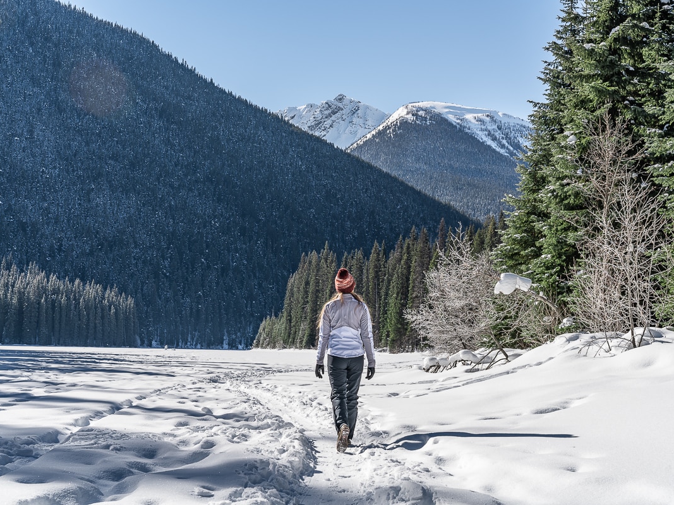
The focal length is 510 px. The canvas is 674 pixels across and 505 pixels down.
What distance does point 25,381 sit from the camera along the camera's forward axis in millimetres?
11497

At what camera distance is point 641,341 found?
389 inches

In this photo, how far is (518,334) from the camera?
63.0 ft

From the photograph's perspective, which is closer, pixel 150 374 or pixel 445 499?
pixel 445 499

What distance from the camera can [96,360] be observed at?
2693 cm

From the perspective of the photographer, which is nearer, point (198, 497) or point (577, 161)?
point (198, 497)

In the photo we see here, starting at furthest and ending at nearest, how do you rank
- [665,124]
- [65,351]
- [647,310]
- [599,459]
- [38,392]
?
[65,351] > [665,124] > [647,310] > [38,392] > [599,459]

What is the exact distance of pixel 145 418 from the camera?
7.08 metres

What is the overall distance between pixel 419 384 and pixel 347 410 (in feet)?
25.5

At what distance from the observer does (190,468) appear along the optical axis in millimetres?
4532

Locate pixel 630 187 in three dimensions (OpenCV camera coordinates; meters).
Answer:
(8.08, -1.78, 14.09)

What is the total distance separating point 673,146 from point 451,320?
10.8 metres

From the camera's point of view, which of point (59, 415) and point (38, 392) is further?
point (38, 392)

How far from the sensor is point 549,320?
53.5 feet

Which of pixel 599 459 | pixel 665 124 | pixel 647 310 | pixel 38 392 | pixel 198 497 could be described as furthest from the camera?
pixel 665 124

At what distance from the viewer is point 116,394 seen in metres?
9.96

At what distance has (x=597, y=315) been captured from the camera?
41.4 ft

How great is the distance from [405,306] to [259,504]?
61483mm

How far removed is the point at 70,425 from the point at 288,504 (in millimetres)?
3709

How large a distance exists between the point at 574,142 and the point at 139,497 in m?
16.8

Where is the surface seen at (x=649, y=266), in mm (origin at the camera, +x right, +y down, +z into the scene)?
(7773, 355, 12704)

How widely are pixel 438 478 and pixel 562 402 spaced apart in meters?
3.37

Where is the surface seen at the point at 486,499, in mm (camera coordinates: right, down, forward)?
(1205, 1994, 4119)
